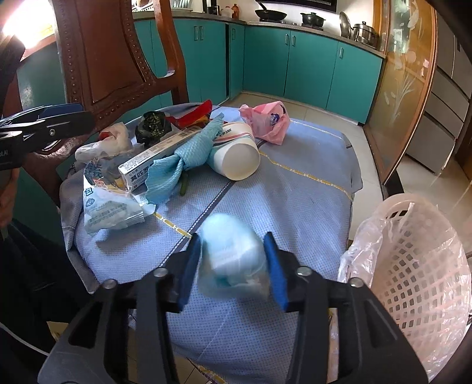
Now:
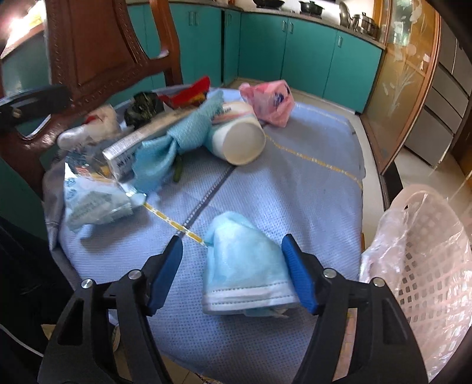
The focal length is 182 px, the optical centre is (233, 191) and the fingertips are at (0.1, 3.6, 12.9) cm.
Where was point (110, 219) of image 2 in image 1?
[124, 225]
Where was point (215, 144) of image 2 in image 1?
[216, 162]
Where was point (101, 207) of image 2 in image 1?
[117, 214]
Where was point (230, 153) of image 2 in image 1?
[229, 170]
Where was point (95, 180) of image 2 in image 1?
[110, 191]
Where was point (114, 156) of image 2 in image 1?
[128, 171]
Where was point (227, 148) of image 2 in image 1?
[226, 166]
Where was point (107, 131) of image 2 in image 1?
[120, 147]
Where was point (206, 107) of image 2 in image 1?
[208, 129]
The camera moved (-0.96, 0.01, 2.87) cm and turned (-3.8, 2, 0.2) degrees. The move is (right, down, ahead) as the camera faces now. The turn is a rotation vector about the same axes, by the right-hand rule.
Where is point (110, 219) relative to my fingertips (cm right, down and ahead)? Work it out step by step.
Match in image 1: (124, 225)
Lens distortion: too large to triangulate
Depth by eye: about 14.2 cm
Right of the camera: about -11.7 cm
Down from the camera: about 2.7 cm
Offset = (right, down, depth) - fingertips = (-11.7, 2.7, 14.2) - (0.1, 3.6, 12.9) = (-11.8, -0.9, 1.3) cm
If I closed now, would that point be between the fingertips? no
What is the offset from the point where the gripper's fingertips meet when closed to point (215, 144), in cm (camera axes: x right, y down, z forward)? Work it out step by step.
Match in image 1: (216, 162)
Lens distortion: small
With the camera's turn undone = (216, 162) rotated by (3.8, -2, -0.2) degrees = (209, 149)
Shift in x = 209 - 215 = -6 px, too small to triangulate
Depth by eye: about 17.8 cm
Right of the camera = (x - centre x) * depth / focal length = (215 - 233) * 17.8 / 182 = -1.8 cm
Down from the camera = (y - centre y) * depth / focal length = (144 - 191) * 17.8 / 182 = -4.6 cm
Offset = (right, down, depth) - fingertips = (-1.8, -4.6, 17.8) - (0.1, 3.6, 12.9) = (-1.9, -8.2, 4.9) cm
If I closed now, would that point be between the fingertips? no
